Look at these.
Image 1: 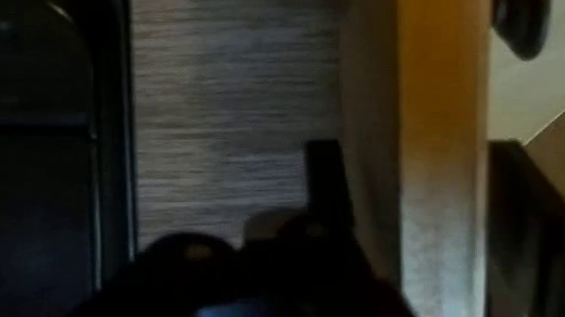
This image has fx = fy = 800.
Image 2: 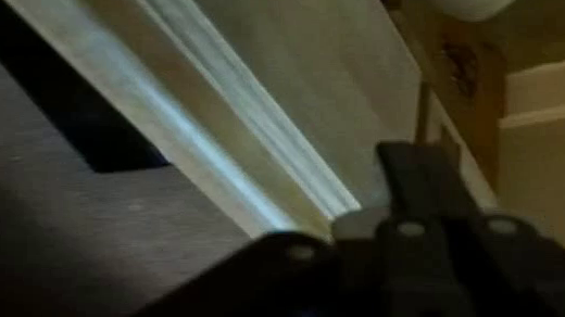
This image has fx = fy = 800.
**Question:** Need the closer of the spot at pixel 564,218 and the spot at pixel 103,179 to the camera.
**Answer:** the spot at pixel 103,179

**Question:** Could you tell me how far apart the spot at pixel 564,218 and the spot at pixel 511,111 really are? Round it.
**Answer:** 18 centimetres

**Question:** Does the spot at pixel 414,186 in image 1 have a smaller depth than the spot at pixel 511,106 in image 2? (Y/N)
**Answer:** Y

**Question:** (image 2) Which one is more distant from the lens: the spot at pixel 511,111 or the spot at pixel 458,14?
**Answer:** the spot at pixel 511,111

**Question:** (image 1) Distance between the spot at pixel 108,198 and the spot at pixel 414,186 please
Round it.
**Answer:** 9 centimetres

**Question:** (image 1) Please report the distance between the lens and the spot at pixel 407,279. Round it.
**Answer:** 13 centimetres

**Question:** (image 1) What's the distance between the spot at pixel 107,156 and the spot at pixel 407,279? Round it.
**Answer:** 8 centimetres

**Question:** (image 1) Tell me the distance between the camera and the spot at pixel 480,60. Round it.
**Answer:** 11 centimetres

